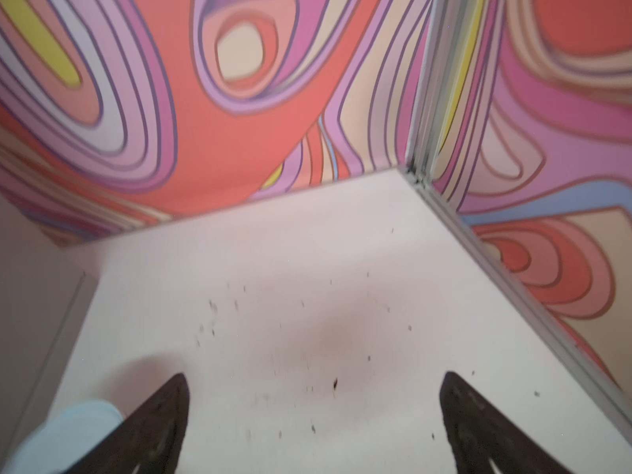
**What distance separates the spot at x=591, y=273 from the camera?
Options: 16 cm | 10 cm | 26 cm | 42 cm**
26 cm

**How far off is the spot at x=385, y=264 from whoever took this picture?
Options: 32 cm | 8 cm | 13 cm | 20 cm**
32 cm

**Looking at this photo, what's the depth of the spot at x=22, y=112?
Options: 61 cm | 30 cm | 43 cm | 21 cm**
30 cm

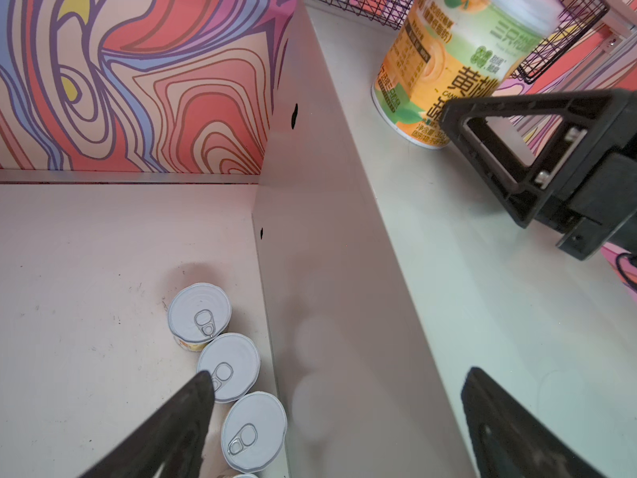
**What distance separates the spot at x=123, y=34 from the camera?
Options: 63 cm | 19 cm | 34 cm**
34 cm

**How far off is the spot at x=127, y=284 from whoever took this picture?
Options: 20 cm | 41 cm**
41 cm

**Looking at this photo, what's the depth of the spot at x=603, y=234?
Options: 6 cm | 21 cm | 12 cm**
12 cm

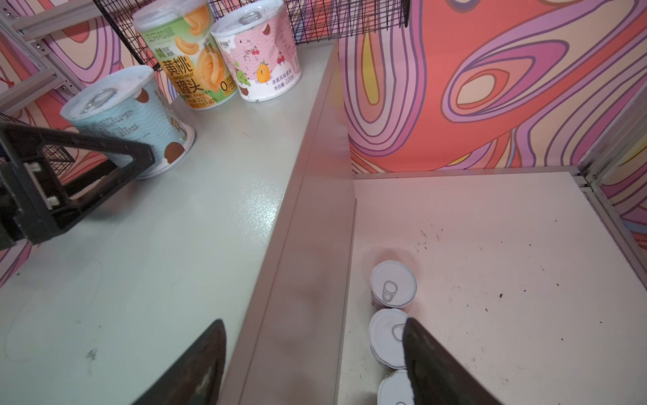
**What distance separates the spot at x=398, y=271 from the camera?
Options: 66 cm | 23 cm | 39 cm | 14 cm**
39 cm

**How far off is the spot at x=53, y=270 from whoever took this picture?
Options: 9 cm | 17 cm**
17 cm

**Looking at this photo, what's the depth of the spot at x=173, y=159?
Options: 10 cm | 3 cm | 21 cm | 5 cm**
21 cm

